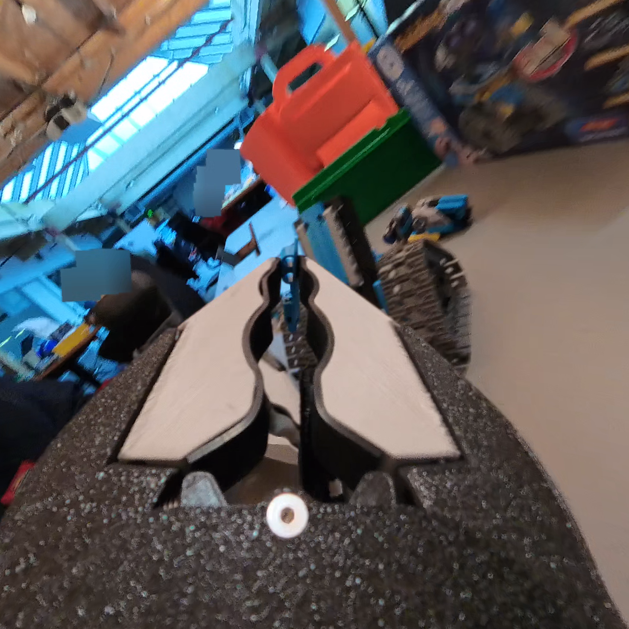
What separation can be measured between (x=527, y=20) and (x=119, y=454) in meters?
0.458

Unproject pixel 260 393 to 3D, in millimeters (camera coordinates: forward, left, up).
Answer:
(76, 12, -17)

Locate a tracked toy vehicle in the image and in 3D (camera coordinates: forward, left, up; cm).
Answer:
(421,298), at (25.4, -7.5, 1.3)

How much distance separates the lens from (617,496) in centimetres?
16.3

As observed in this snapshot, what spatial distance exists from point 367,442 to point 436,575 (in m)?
0.023

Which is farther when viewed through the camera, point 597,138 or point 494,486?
point 597,138

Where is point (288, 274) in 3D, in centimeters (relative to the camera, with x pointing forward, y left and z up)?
(13.6, 1.1, 1.6)

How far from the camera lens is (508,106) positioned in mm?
408

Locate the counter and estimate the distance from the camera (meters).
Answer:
(574, 285), 0.259 meters

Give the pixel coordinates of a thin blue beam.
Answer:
[292, 300]

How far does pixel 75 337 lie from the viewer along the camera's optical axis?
10.088 feet

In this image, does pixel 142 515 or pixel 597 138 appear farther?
pixel 597 138

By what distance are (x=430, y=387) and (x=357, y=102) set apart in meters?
0.845

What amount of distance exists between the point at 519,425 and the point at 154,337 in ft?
0.823

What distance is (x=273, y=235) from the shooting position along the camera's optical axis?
1.105 meters

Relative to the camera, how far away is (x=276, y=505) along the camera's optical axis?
5.5 cm

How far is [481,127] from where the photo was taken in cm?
46.5

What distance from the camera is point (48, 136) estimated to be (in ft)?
13.258

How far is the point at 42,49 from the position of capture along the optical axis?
3.643m
